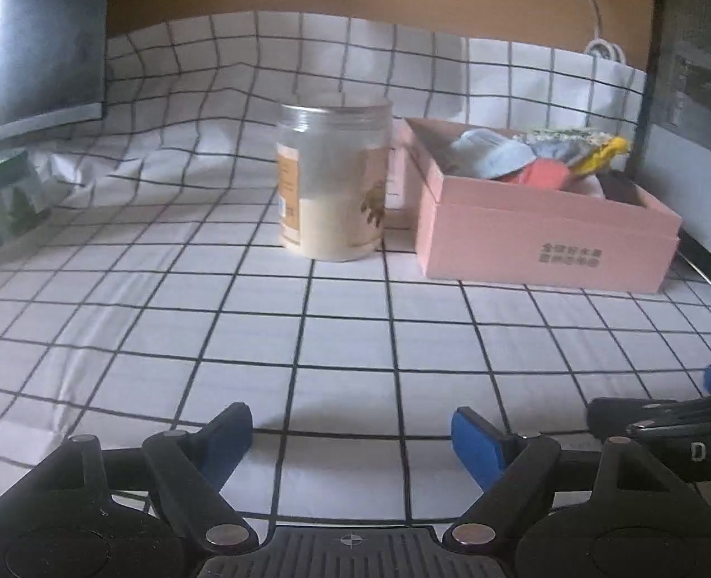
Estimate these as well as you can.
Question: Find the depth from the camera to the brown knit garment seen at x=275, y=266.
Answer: I can't spot any brown knit garment.

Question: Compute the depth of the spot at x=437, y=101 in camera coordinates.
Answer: 42.0cm

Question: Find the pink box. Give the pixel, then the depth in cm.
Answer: x=543, y=234, 24.9cm

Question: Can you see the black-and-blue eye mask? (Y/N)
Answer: N

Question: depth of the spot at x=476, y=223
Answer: 24.5cm

